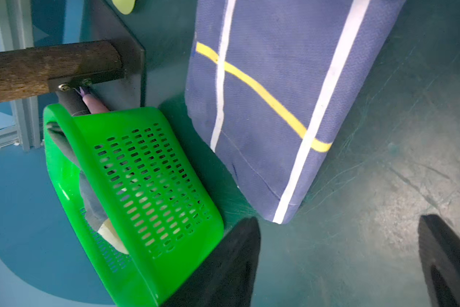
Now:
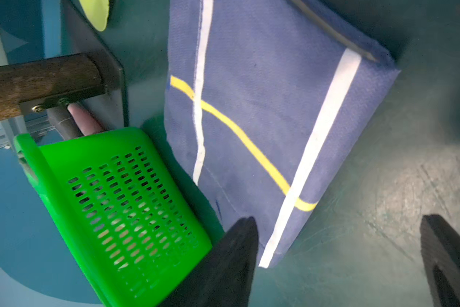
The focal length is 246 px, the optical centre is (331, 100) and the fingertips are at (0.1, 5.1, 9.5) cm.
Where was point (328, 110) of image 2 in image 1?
[344, 42]
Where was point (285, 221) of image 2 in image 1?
[301, 167]
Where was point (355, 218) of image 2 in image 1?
[366, 158]
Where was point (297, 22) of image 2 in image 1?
out of view
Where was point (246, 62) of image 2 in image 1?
[270, 17]
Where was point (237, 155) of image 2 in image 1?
[256, 113]
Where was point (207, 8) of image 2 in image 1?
out of view
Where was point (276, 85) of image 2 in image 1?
[297, 33]
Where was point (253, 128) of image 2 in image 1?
[273, 82]
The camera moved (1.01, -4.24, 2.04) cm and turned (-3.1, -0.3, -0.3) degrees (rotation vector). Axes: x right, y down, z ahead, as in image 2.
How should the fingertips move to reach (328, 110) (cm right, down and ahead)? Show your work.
In image 1: (344, 42)
Lens distortion: small, but non-square pixels can throw off triangulation
Depth ~ 12.8 cm
Right of the camera = (x - centre x) * depth / focal length = (328 - 331) * 12.8 / 246 = -0.2 cm
Down from the camera = (y - centre y) * depth / focal length = (110 - 100) * 12.8 / 246 = 0.5 cm
From the fingertips = (right, down, depth) - fingertips = (-0.2, 0.5, 12.8) - (0.1, 5.1, 9.5) = (-0.3, -4.6, 3.3) cm
Is that point where the fingertips would close? no
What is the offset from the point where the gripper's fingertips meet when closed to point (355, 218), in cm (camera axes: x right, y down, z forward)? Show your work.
In image 1: (366, 158)
Lens distortion: small
Without the rotation = (366, 158) rotated by (3.1, 0.3, 0.3) degrees = (367, 144)
Shift in y = 144 - 218 = -74 px
Pixels from centre = 144 - 100 = 44 px
Depth = (focal length * move down - pixels from centre * move ahead) / shift = (246 * (-4.24) - 44 * 2.04) / (-74) = (-1043.04 - 89.76) / (-74) = -1132.8 / (-74) = 15.3 cm
Right of the camera ~ 1.5 cm
Down from the camera ~ 6.9 cm
From the fingertips = (right, down, depth) - fingertips = (1.5, 6.9, 15.3) - (0.1, 5.1, 9.5) = (1.4, 1.8, 5.8) cm
Is that point where the fingertips would close? no
